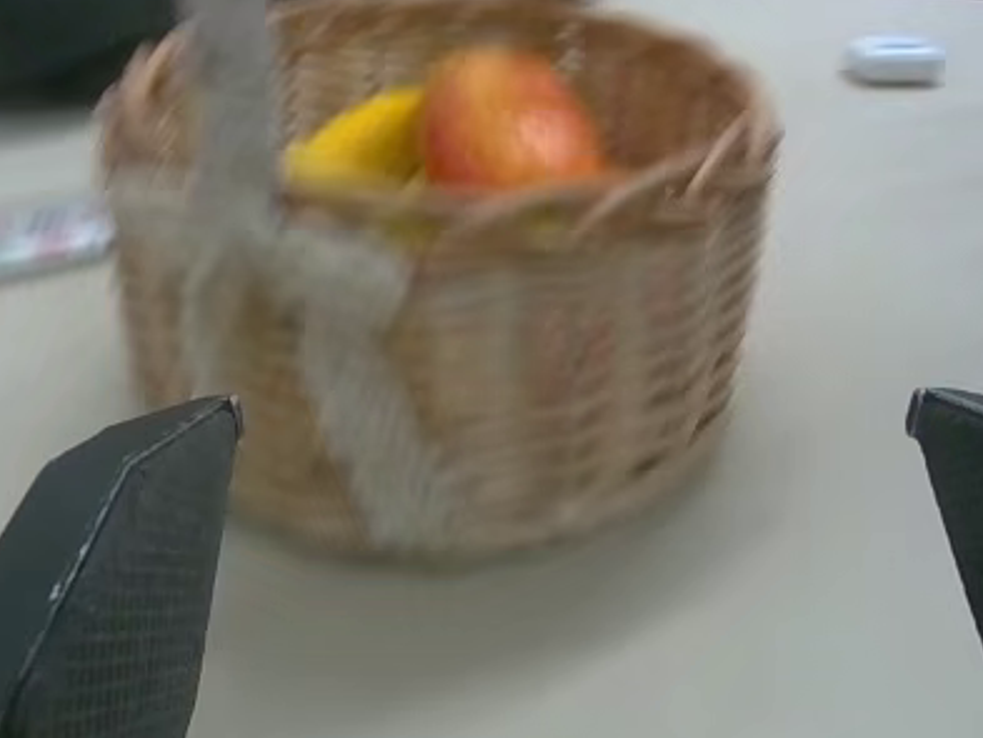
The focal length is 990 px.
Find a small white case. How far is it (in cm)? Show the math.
Position in the image: (884, 61)
Endpoints: (846, 61), (944, 61)
Apparent size = 944 - 846 = 98 px
Physical size ≈ 5.5 cm
Depth = focal length · physical size / apparent size = 990 · 5.5 / 98 = 55.6 cm
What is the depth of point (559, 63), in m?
0.365
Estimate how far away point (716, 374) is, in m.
0.271
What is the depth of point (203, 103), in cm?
18.9
